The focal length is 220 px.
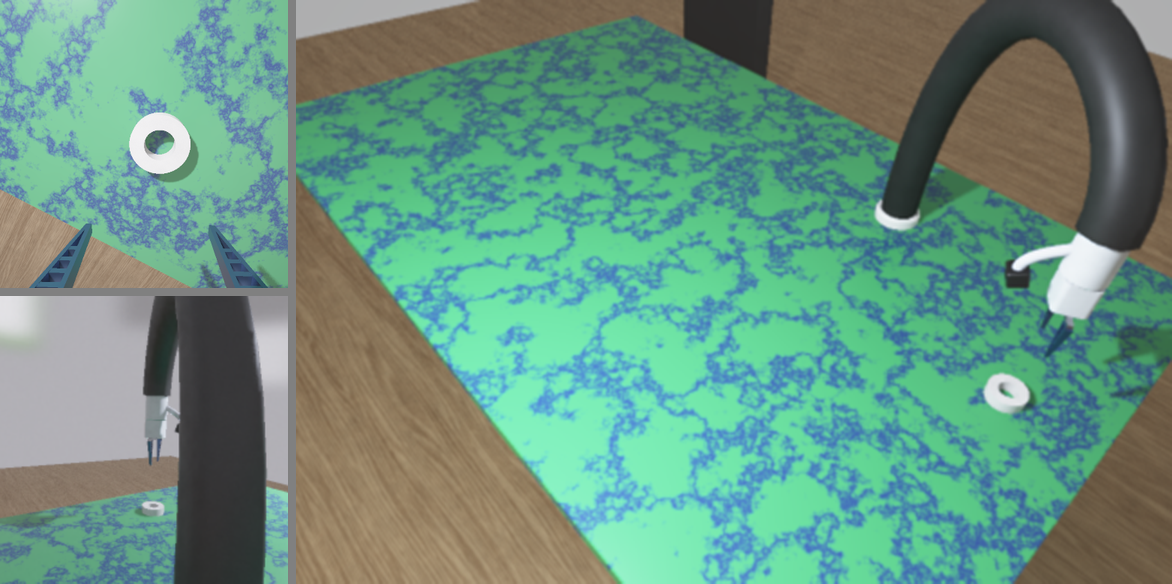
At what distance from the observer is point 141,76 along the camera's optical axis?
0.22 metres

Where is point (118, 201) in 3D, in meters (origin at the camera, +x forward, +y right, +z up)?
(0.259, -0.031, -0.069)

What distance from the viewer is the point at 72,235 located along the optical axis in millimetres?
1339

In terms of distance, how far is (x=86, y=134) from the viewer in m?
0.24

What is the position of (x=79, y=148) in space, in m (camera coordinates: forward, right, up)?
(0.243, -0.073, -0.005)

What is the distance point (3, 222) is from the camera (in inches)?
52.93

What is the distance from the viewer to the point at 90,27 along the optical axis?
20.9 cm

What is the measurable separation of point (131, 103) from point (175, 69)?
57 millimetres

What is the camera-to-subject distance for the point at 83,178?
0.25 metres

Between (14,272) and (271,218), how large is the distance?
5.723 feet

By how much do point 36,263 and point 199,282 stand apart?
1.50 m

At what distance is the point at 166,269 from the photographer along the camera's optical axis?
282 millimetres

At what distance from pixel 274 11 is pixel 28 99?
256mm

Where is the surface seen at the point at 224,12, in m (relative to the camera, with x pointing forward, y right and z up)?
(0.199, 0.075, 0.122)

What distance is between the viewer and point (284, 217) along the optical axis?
9.92 inches

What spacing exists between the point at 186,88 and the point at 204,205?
0.14m

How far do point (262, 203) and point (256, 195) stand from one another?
0.01 meters

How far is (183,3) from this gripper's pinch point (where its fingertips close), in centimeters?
19.8

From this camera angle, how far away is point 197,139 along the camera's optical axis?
23.2cm
